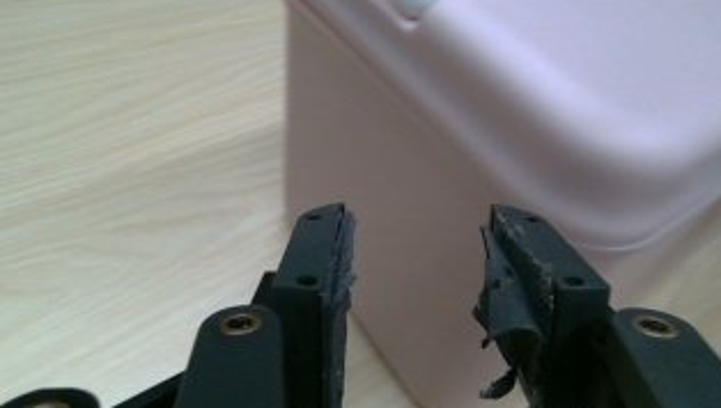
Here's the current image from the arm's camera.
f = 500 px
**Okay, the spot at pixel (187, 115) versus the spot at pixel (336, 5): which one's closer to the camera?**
spot at pixel (336, 5)

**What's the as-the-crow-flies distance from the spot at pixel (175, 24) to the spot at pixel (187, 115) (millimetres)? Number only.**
115

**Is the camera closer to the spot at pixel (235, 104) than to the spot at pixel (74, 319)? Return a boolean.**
False

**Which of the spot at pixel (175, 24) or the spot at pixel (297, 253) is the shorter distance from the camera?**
spot at pixel (297, 253)

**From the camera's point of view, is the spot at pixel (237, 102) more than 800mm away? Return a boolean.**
False

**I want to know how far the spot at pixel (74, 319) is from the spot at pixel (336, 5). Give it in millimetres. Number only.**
173

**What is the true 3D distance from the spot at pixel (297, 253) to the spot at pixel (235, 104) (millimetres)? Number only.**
271

